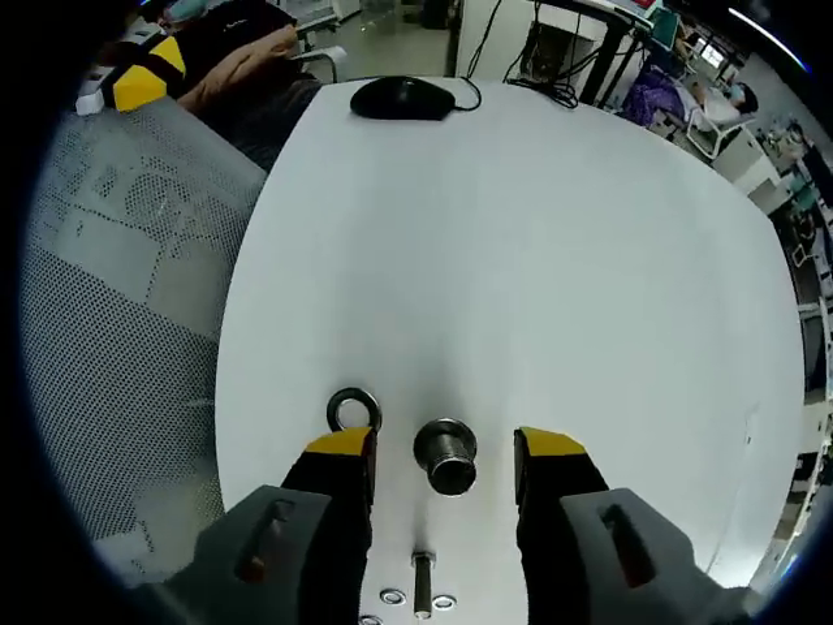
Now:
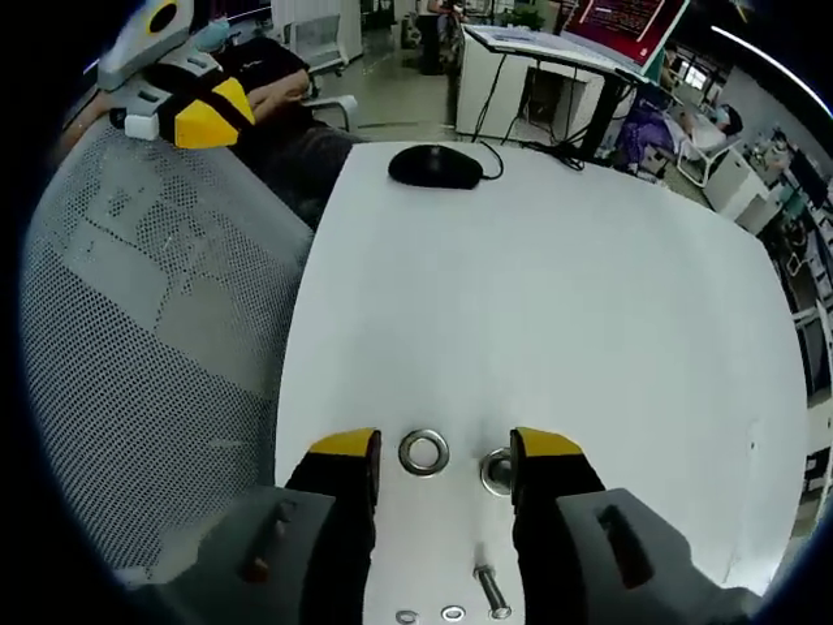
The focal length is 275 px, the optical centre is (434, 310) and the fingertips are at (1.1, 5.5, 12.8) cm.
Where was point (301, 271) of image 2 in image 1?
[249, 214]
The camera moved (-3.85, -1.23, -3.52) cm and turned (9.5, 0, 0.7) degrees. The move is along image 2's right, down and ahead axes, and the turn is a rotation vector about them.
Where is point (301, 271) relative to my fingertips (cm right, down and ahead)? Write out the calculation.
Match in image 1: (249, 214)
Lens distortion: too large to triangulate
Depth by eye ≈ 26.6 cm
Right of the camera ≈ -14.2 cm
Down from the camera ≈ -4.2 cm
Offset = (right, down, depth) − fingertips = (-14.2, -4.2, 26.6) − (1.1, 5.5, 12.8) = (-15.3, -9.7, 13.8) cm
Is that point where the fingertips would close? no
